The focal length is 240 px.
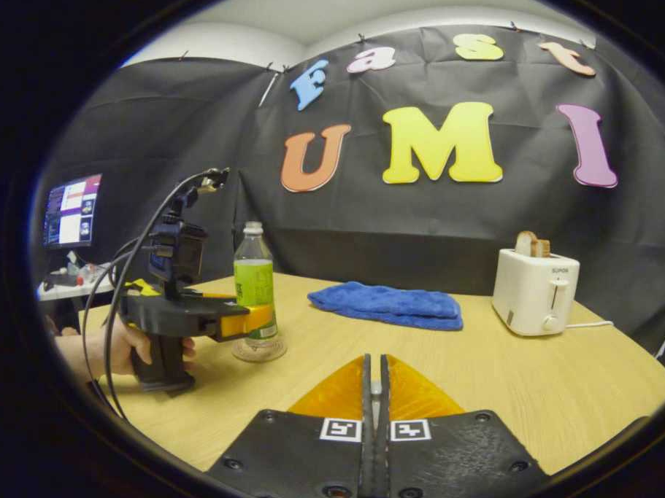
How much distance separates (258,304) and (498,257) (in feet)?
1.90

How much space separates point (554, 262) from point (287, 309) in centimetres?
56.4

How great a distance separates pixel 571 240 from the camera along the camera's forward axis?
1.189 feet

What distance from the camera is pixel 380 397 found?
90 millimetres

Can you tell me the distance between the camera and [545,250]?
1.045 feet

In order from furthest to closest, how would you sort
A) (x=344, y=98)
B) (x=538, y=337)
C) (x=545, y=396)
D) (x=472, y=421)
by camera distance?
(x=344, y=98) → (x=538, y=337) → (x=545, y=396) → (x=472, y=421)

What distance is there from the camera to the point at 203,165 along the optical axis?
910mm

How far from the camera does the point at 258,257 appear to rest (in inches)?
11.99

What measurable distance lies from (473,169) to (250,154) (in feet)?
3.37

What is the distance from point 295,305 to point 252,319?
0.961 ft

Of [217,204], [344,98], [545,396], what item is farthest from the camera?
[217,204]

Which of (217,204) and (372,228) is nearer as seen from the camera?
(372,228)

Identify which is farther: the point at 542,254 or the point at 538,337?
the point at 542,254

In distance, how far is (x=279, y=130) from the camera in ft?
3.22

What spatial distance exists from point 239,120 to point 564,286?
1.48 meters

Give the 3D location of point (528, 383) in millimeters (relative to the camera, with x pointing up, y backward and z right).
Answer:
(-205, -169, 241)

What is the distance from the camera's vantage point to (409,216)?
25.26 inches

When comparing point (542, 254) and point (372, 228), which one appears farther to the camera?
point (372, 228)

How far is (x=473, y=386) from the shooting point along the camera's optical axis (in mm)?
205

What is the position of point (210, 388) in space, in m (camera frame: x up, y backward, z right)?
(-0.194, -0.216, -0.170)

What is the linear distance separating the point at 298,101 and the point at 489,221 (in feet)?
3.48

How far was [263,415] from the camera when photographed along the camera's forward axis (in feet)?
0.22

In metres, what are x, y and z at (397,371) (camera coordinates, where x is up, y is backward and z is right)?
(-0.082, -0.114, 0.034)
